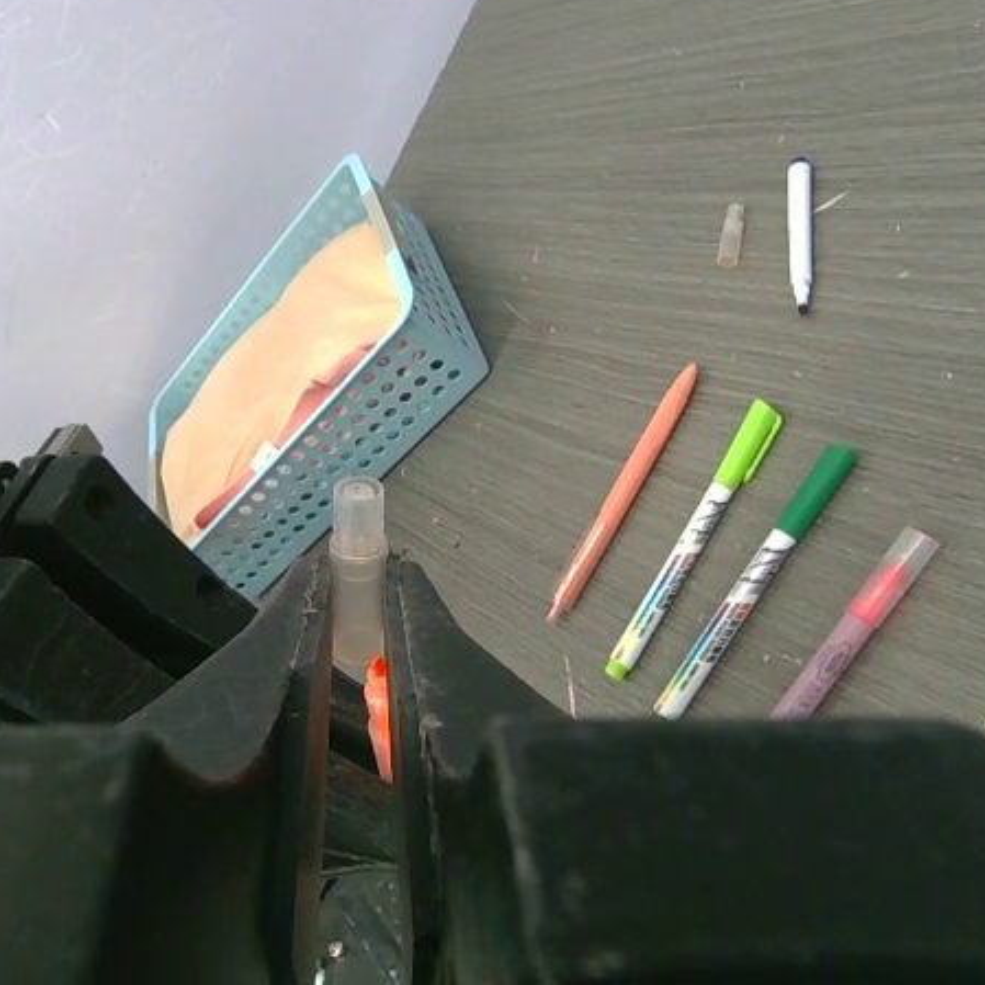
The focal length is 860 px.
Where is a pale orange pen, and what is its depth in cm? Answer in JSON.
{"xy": [637, 468], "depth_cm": 42.3}
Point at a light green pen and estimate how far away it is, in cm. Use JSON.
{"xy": [760, 426], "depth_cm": 37.7}
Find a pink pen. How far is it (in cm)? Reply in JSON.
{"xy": [915, 547], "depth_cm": 31.0}
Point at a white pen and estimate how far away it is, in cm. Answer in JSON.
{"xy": [799, 174], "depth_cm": 41.1}
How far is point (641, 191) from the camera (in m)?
0.502
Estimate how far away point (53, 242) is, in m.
0.706
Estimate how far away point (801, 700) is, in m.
0.322
